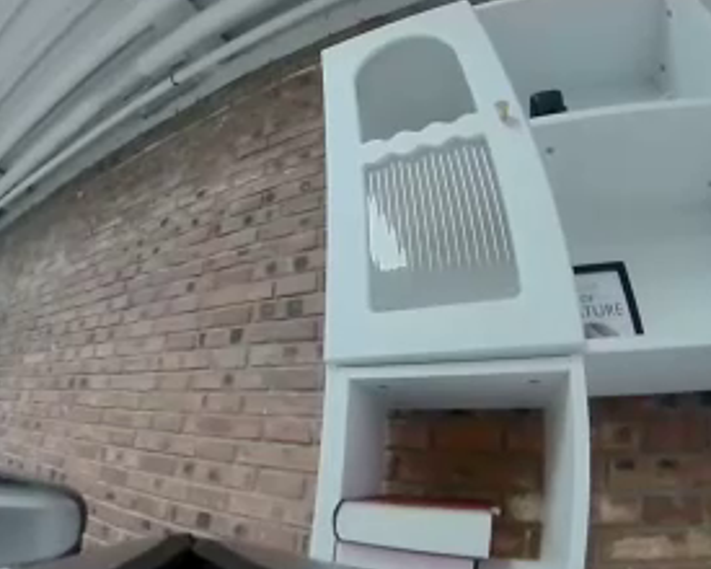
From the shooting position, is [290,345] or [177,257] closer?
[290,345]

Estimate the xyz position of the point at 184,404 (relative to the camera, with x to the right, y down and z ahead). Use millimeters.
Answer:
(-431, 312, 912)

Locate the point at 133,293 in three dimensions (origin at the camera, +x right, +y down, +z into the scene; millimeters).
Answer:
(-727, 12, 1159)

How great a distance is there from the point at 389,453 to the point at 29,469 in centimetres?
133.0

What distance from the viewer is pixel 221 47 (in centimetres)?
130.5

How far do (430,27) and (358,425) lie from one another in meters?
0.690

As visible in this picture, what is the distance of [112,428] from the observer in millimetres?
956

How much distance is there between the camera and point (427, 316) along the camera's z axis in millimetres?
484

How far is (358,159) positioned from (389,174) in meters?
0.059

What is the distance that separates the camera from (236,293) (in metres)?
1.008

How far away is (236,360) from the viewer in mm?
919

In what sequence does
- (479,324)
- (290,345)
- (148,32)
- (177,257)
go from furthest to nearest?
1. (148,32)
2. (177,257)
3. (290,345)
4. (479,324)

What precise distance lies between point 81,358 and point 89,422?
0.267 m

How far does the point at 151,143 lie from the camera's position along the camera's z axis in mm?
1522

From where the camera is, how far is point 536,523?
23.82 inches

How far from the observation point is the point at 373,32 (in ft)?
2.456

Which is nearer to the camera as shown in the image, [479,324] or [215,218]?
[479,324]
